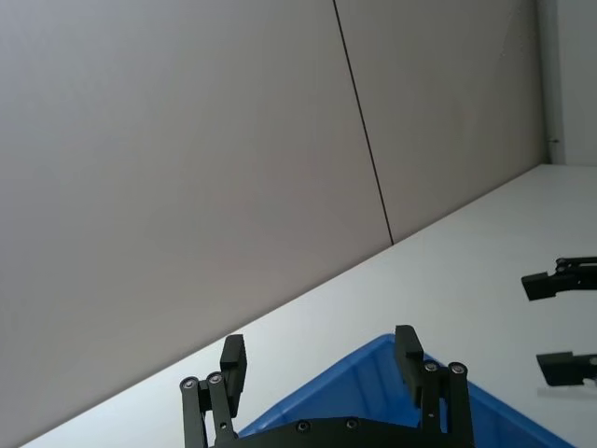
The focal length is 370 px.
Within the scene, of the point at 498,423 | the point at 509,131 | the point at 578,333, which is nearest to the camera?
the point at 498,423

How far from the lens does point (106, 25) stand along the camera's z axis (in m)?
0.411

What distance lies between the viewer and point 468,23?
622mm

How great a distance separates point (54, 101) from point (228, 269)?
11.31 inches

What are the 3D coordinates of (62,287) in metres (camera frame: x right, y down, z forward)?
(-0.276, 0.081, 0.424)

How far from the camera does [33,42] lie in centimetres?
38.4

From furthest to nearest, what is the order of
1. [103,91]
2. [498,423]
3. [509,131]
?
[509,131] → [103,91] → [498,423]

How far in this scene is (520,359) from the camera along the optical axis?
0.357 meters

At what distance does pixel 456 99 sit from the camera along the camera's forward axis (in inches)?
25.43

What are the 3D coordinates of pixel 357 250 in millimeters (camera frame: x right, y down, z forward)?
(97, 54, 621)

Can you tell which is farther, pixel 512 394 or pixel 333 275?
pixel 333 275

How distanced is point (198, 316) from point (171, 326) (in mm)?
37

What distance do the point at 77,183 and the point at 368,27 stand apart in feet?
1.504

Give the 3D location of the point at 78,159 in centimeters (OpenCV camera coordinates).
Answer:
(-25.3, -6.8, 41.7)

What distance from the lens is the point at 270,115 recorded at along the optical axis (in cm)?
51.5

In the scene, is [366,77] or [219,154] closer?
[219,154]

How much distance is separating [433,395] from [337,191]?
1.501 ft

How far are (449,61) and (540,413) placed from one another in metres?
0.539

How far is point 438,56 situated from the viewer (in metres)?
0.613

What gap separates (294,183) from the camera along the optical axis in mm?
547

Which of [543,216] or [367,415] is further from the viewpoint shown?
[543,216]

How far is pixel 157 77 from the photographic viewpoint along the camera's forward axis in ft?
1.454

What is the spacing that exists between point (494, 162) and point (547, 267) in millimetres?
302
